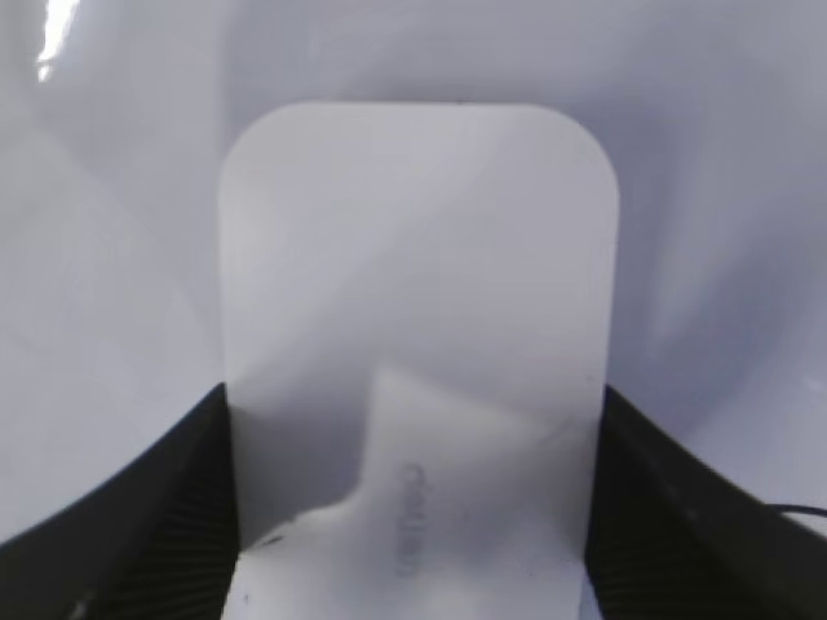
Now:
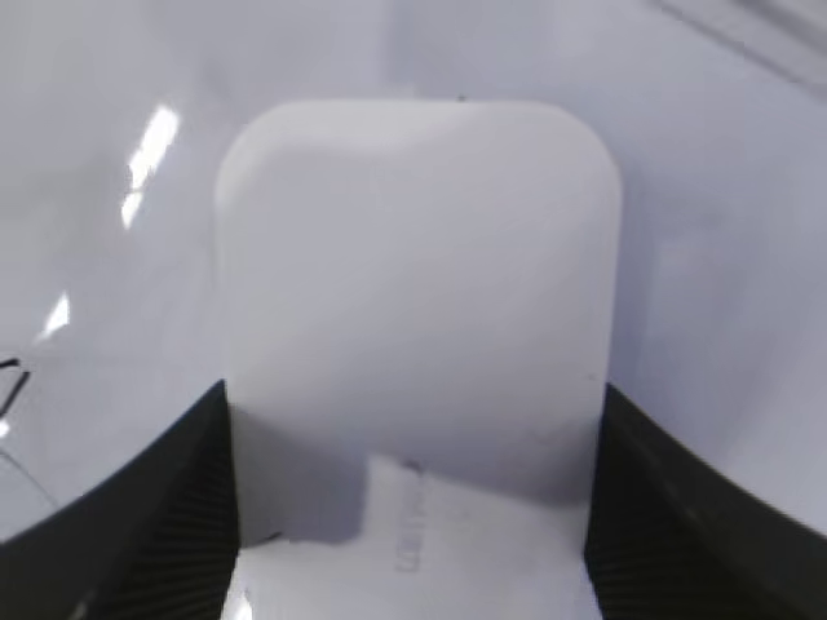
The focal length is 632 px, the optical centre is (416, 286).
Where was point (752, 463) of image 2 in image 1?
out of view
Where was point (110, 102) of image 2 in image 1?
out of view
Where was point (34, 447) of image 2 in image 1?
out of view
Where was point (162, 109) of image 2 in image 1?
out of view
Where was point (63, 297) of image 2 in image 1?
out of view
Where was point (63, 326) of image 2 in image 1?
out of view
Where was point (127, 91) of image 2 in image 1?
out of view
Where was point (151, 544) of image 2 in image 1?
on the gripper
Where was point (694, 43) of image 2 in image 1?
out of view
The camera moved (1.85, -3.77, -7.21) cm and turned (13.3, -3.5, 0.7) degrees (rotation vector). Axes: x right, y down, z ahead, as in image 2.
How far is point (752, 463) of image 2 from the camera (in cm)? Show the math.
In image 1: out of view, so can't triangulate
Depth ≈ 18.4 cm
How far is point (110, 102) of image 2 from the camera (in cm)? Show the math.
In image 1: out of view, so can't triangulate
Depth ≈ 18.6 cm
